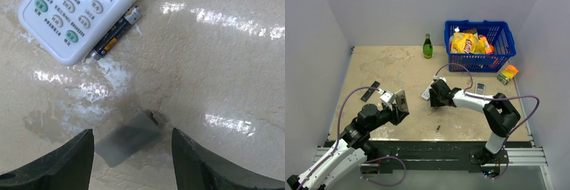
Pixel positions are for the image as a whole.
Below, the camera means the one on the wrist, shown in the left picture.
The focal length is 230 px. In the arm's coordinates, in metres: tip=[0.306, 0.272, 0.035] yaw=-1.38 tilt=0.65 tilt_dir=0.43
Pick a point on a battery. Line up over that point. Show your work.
Battery: at (116, 32)
Spot straight below the gripper: (137, 123)
Gap right in the image ~ -0.012 m
Gap up in the image ~ 0.064 m
Image right, in the arm's axes = (cos(yaw), sin(yaw)) = (cos(-1.38), sin(-1.38)) = (0.190, -0.982)
Image up, in the arm's axes = (-sin(yaw), cos(yaw)) = (0.982, 0.190)
Move = gap right * image right + gap up * image up = -0.012 * (0.190, -0.982) + 0.064 * (0.982, 0.190) = (0.061, 0.024) m
Goal = tip + move = (0.306, 0.272) + (0.061, 0.024) = (0.367, 0.296) m
Length of the move = sqrt(0.061**2 + 0.024**2) = 0.066 m
Already lined up (within 0.02 m)? 0.066 >= 0.02, so no
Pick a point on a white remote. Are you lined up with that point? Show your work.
White remote: at (89, 4)
Spot straight below the gripper: (137, 123)
Gap right in the image ~ -0.024 m
Gap up in the image ~ 0.079 m
Image right, in the arm's axes = (cos(yaw), sin(yaw)) = (cos(-1.38), sin(-1.38)) = (0.190, -0.982)
Image up, in the arm's axes = (-sin(yaw), cos(yaw)) = (0.982, 0.190)
Move = gap right * image right + gap up * image up = -0.024 * (0.190, -0.982) + 0.079 * (0.982, 0.190) = (0.073, 0.039) m
Goal = tip + move = (0.306, 0.272) + (0.073, 0.039) = (0.379, 0.311) m
Length of the move = sqrt(0.073**2 + 0.039**2) = 0.083 m
Lined up (within 0.02 m)? 0.083 >= 0.02, so no
